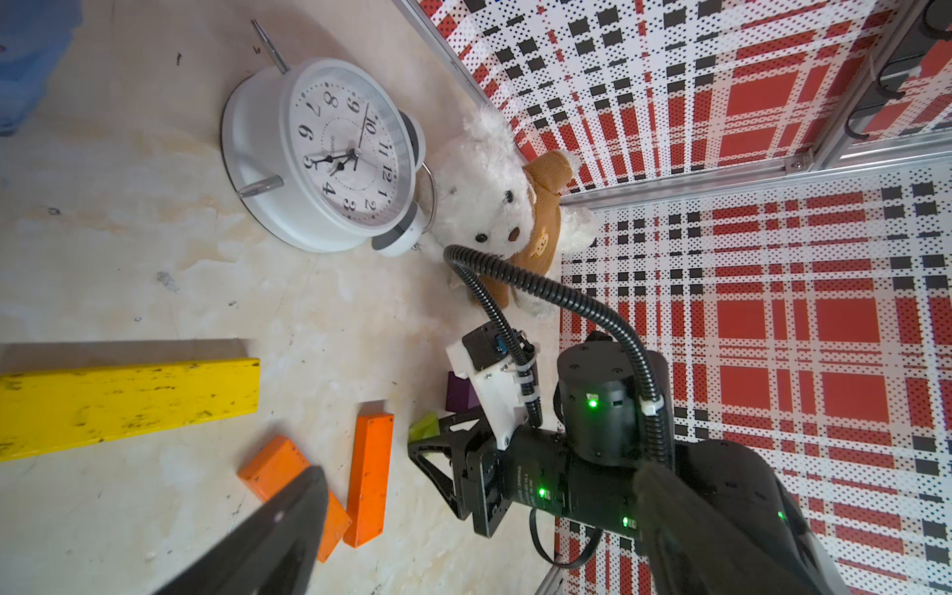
Q1. Using the usual image convention with the origin at the top-left corner, which has a smaller row index: the clock or the orange bar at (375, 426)?
Options: the clock | the orange bar
A1. the clock

Q2. Turning the picture 90 degrees anticlockwise into portrait, which half would hold the clock, the top or bottom?
Options: top | bottom
A2. bottom

Q3. If you read the photo like a line of English text, does the clock come before or after the middle?
Options: after | before
A3. before

